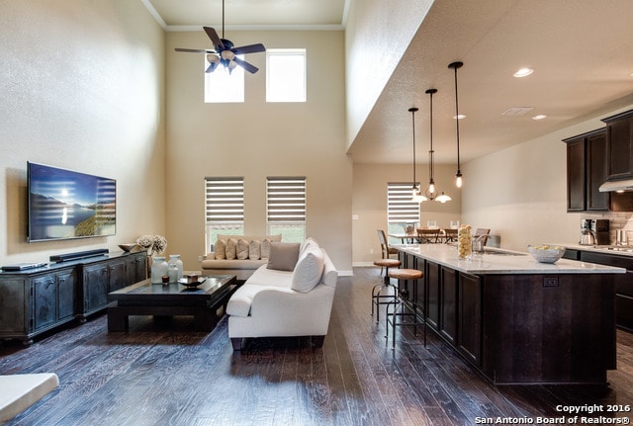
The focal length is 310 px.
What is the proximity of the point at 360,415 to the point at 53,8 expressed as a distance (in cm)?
591

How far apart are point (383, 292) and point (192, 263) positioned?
435cm

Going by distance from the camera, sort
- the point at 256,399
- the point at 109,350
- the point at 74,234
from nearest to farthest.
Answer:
the point at 256,399 → the point at 109,350 → the point at 74,234

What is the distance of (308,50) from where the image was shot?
7234 mm

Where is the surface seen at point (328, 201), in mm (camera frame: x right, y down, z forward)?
(284, -273, 7230)

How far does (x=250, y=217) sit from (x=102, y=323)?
3.63 metres

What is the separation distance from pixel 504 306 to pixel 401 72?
7.68 feet

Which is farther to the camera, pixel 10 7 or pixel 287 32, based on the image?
pixel 287 32

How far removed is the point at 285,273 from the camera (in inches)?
195

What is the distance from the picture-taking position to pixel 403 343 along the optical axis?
3.42 metres

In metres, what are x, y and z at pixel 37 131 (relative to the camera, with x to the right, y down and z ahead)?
(-3.46, -1.00, 3.90)

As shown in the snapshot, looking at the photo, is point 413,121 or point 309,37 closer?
point 413,121

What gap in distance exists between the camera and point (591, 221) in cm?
469

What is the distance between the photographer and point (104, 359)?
3045mm

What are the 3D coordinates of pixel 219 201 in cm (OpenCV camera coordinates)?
(-226, -28, 732)

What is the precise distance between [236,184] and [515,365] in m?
6.17

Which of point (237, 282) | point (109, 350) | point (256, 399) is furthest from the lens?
point (237, 282)

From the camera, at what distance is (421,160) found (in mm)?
8344

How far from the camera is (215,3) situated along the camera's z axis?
6.41m

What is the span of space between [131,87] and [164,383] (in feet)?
18.3

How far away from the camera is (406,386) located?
2.54 meters

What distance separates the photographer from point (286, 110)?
722 cm

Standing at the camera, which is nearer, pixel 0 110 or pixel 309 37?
pixel 0 110
